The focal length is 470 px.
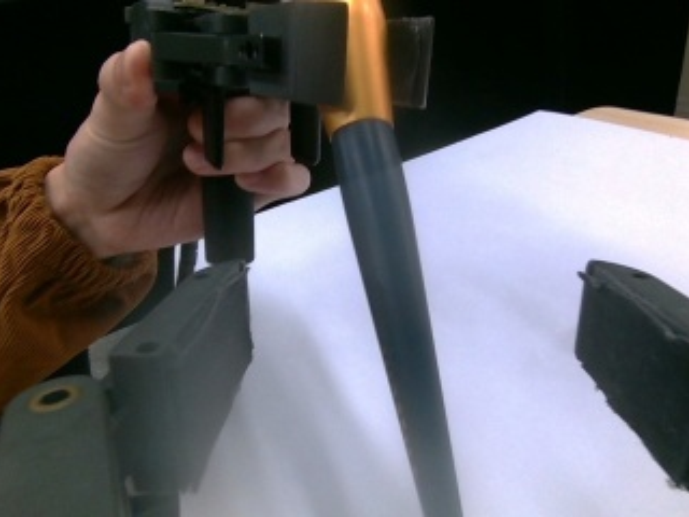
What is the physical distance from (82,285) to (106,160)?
73 mm

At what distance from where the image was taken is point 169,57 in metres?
0.141

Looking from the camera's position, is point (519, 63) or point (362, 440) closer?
point (362, 440)

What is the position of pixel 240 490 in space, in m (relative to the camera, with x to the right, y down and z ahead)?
(-0.052, 0.116, 0.238)

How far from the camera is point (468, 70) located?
1.083 meters

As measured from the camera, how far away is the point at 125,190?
207 mm

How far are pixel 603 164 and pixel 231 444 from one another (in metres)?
0.403

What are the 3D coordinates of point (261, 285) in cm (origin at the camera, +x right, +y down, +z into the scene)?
(-7.0, 2.3, 40.5)

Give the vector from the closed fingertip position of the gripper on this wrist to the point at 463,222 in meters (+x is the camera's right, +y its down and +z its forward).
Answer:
(0.089, -0.038, 0.294)

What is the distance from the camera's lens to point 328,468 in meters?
0.234

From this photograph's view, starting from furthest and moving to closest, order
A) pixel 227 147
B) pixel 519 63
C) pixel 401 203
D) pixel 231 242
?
pixel 519 63
pixel 231 242
pixel 227 147
pixel 401 203

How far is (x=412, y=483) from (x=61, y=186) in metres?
0.206

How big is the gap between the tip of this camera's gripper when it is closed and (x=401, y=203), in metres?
0.019

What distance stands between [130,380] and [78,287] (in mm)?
195

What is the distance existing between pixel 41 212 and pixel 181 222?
0.195ft

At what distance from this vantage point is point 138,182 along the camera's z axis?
0.205m

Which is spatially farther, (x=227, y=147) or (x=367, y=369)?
(x=367, y=369)

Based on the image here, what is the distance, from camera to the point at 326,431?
254 millimetres

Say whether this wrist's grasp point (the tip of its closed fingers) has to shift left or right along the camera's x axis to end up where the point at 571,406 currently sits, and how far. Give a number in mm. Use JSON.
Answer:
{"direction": "right", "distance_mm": 97}

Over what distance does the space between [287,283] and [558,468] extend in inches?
9.97

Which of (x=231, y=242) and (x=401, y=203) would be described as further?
(x=231, y=242)

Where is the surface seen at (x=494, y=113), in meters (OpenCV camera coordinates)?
(0.376, -0.365, 1.148)

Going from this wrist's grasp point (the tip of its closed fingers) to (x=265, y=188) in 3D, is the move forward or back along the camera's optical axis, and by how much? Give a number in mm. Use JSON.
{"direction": "forward", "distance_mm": 93}

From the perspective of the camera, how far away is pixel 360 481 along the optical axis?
22.3 cm

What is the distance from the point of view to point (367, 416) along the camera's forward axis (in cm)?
25.5

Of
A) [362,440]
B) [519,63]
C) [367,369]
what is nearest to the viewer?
[362,440]

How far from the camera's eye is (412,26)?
0.122 metres
